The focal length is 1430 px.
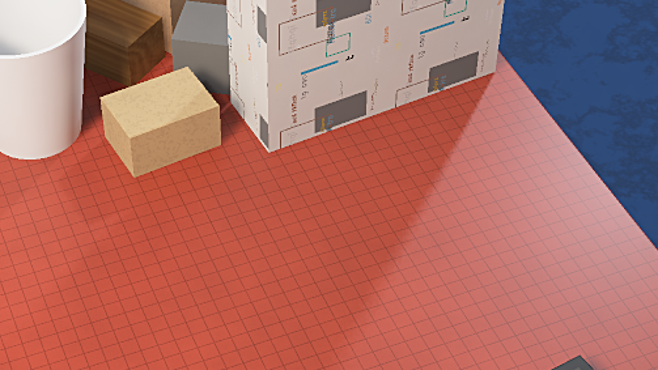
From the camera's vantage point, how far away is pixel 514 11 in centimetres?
226.5

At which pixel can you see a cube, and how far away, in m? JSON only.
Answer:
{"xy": [203, 45], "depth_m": 0.960}

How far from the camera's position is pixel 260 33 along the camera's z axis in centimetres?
88.3

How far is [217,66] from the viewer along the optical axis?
97.1cm

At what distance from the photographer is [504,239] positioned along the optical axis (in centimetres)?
89.2

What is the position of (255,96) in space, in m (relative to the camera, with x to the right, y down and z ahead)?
(-0.048, -0.058, 0.931)

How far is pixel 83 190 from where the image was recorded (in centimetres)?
91.8

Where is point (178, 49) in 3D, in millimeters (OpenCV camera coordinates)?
(-102, -92, 966)

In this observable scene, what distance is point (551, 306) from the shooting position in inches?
33.61

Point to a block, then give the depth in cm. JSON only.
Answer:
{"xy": [121, 38], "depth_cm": 97.3}

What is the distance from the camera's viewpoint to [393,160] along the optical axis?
3.093 ft

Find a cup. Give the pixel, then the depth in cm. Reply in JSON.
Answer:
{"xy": [28, 85], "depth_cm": 88.2}

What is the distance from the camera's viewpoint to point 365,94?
0.96 meters

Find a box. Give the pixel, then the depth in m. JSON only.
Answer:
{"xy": [161, 120], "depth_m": 0.913}
